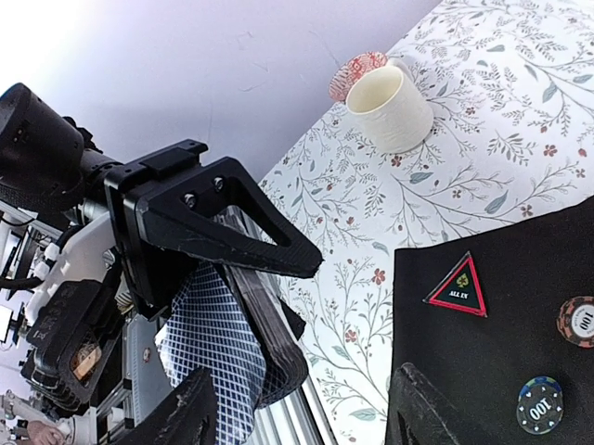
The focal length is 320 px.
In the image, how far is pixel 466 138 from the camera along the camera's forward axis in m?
0.352

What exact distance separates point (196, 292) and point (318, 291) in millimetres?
280

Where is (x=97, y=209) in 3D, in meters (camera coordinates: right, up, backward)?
(-0.118, 0.006, -0.161)

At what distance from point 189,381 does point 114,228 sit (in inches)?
3.83

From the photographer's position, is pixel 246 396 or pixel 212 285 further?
pixel 212 285

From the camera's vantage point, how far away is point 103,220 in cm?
13.9

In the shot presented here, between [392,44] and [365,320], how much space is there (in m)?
0.575

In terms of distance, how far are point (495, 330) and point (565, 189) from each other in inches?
6.29

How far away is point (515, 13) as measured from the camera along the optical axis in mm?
359

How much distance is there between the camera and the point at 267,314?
0.112 metres

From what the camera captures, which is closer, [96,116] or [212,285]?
[212,285]

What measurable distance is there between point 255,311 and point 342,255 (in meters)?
0.307

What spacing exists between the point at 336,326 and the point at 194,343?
26.6cm

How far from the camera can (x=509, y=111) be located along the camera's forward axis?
32.0 centimetres

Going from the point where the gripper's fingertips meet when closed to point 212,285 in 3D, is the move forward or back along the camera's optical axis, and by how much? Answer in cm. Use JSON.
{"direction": "forward", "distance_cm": 4.8}

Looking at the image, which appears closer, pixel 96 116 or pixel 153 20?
pixel 153 20

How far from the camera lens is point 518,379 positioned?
204 mm

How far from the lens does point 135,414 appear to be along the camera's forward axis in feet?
1.969

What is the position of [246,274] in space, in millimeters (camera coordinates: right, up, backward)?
(-22, -22, -129)

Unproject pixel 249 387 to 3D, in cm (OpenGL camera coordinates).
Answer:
(-1.7, -5.8, -9.8)

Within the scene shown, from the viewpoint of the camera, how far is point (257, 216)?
0.511 ft

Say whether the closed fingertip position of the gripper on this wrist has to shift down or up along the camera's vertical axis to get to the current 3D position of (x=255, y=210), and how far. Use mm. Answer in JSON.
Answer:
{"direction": "up", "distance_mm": 57}

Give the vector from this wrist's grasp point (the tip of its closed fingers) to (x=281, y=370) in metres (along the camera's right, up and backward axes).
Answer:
(-0.008, -0.001, -0.011)

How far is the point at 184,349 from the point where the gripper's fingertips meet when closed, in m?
0.067

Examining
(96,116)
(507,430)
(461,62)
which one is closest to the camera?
(507,430)

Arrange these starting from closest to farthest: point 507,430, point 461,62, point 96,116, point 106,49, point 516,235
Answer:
point 507,430, point 516,235, point 461,62, point 106,49, point 96,116

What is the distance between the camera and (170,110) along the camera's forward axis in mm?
561
